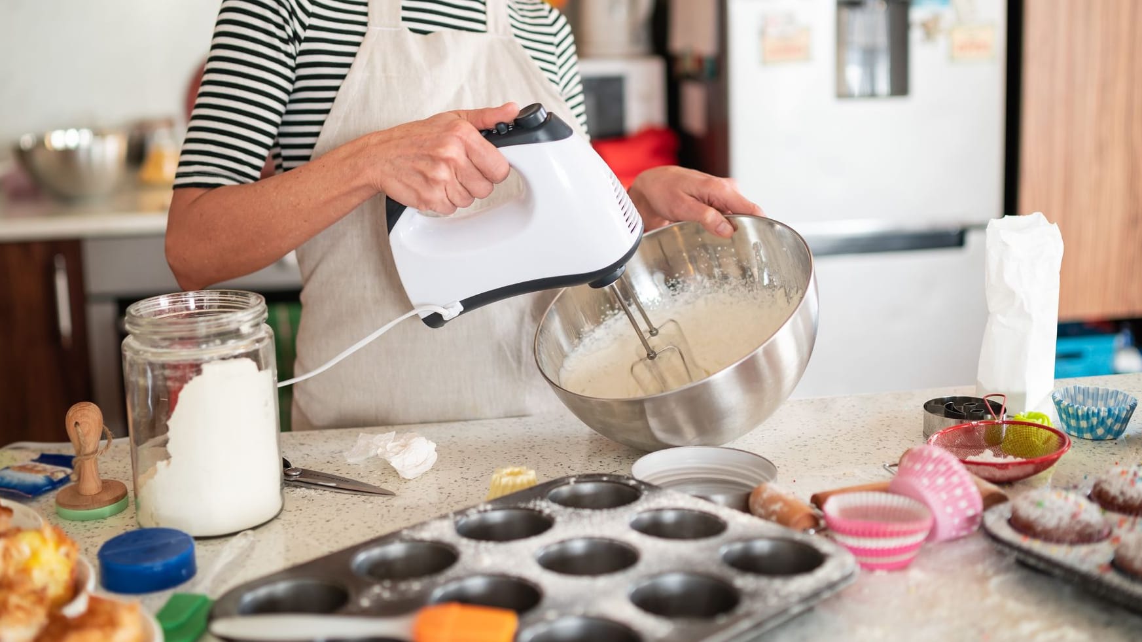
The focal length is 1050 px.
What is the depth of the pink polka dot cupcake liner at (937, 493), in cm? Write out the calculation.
Opposite edges: (906, 450), (971, 533)
Physical size ≈ 8.3 cm
Size in the image = √((971 − 906)² + (533 − 450)²) = 105 px
Distance = focal length × physical size / size in the image = 1050 × 8.3 / 105 = 83.0 cm
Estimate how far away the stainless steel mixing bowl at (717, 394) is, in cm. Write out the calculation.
Opposite edges: (534, 338), (817, 336)
Physical size ≈ 27.8 cm
Size in the image = √((817 − 534)² + (338 − 336)²) = 283 px
Distance = focal length × physical size / size in the image = 1050 × 27.8 / 283 = 103.1 cm
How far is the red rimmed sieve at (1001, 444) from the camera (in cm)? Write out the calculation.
Opposite edges: (927, 443), (1071, 443)
Physical size ≈ 13.8 cm
Size in the image = 1071 − 927 = 144 px
Distance = focal length × physical size / size in the image = 1050 × 13.8 / 144 = 100.6 cm
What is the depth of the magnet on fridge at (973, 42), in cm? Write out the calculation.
Opposite edges: (949, 42), (998, 42)
Physical size ≈ 11.1 cm
Size in the image = 998 − 949 = 49 px
Distance = focal length × physical size / size in the image = 1050 × 11.1 / 49 = 237.9 cm
